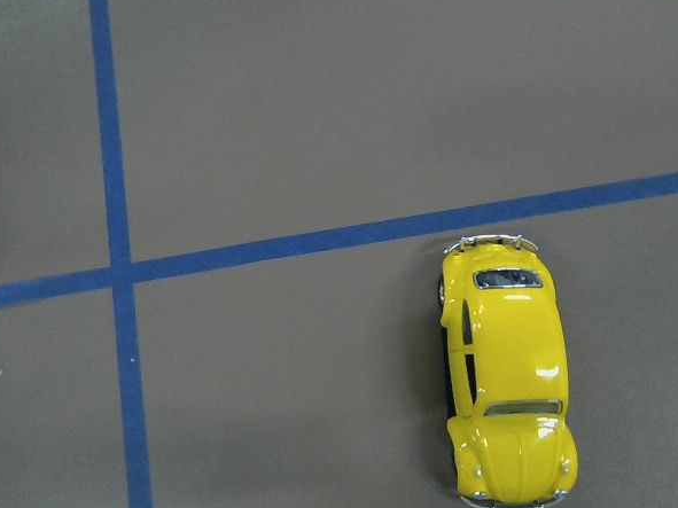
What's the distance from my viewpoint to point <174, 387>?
Close to 238 mm.

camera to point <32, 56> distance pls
Point <32, 56> sits about 279 mm away.

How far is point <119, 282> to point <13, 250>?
My estimate is 57 mm.

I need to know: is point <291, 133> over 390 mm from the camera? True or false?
False

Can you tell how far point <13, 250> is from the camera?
255 mm from the camera.

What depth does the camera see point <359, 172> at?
It's 258 mm away.

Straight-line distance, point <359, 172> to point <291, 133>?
That's roughly 40 mm.

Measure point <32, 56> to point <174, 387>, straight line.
roughly 191 mm

